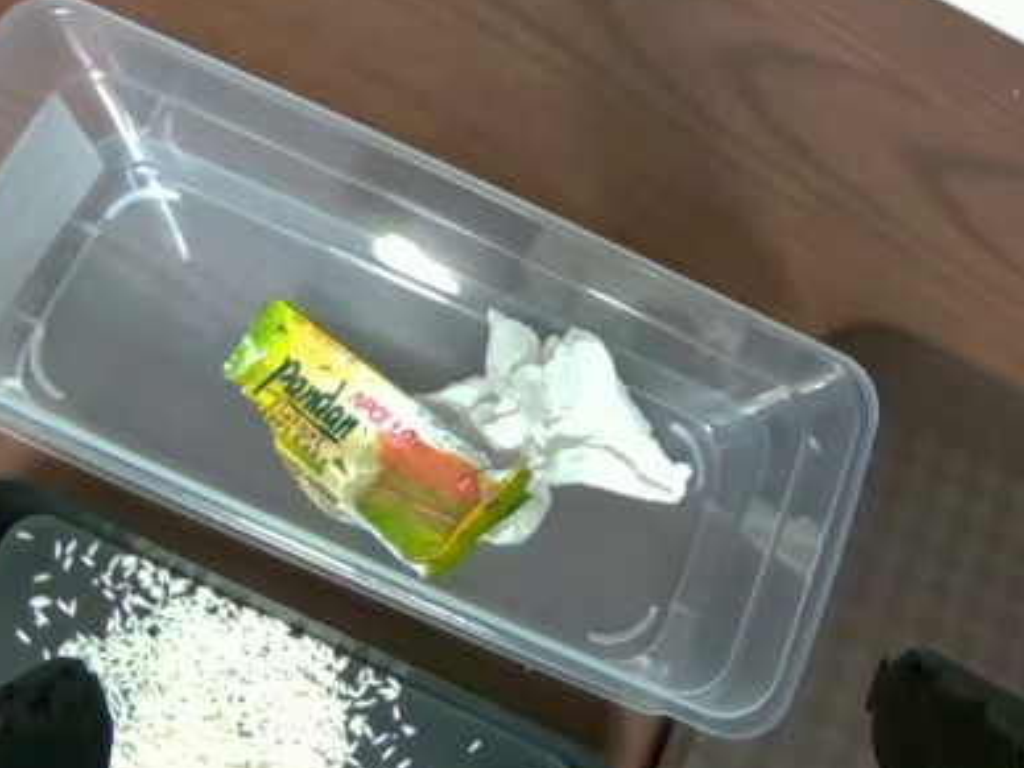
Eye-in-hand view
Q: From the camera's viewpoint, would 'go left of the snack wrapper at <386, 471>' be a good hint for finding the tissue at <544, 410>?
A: No
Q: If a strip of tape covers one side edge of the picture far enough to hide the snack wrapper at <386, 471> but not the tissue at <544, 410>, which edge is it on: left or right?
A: Left
